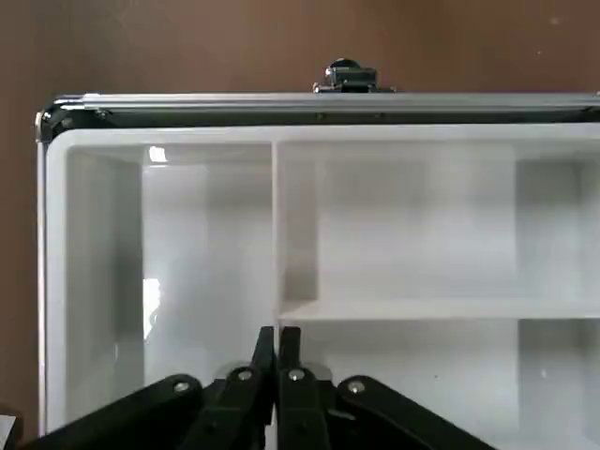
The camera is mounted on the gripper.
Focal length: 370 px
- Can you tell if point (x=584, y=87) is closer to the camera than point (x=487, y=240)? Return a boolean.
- False
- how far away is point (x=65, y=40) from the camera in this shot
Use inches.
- 10.2 inches.
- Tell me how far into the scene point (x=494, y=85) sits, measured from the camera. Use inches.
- 10.5 inches.
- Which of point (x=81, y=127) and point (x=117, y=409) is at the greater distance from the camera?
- Point (x=81, y=127).
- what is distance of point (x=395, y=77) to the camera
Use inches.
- 10.4 inches.
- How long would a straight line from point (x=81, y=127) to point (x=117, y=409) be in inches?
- 4.3 inches.
